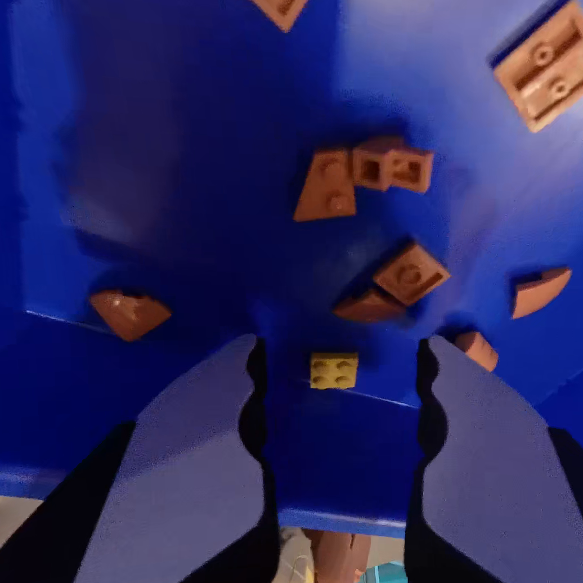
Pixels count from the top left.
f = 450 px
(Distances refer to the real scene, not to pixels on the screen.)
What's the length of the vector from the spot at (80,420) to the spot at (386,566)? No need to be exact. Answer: About 332cm.
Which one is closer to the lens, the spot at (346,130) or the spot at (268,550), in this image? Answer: The spot at (268,550).
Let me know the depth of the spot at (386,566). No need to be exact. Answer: About 278cm.
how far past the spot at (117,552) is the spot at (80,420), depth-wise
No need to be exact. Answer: About 7cm.
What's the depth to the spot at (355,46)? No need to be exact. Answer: About 10cm.
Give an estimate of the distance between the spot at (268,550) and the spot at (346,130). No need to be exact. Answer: About 9cm.
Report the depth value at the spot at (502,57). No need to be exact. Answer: About 9cm.
